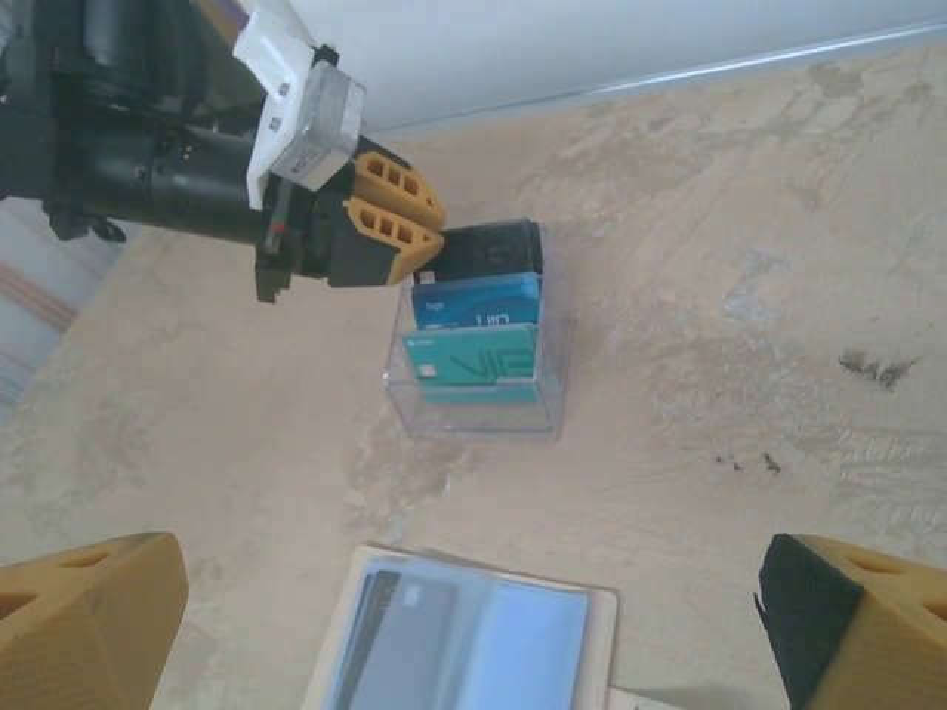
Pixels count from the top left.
**Question:** From the gripper, is the dark card at (397, 636) toward the left or right edge of the image?
**Answer:** Left

**Question:** So, are my fingers currently right of the card holder at (539, 653)?
**Answer:** No

**Question:** Would a 200 mm advance of the gripper push its fingertips past the spot where they're even with the dark card at (397, 636)?
**Answer:** Yes

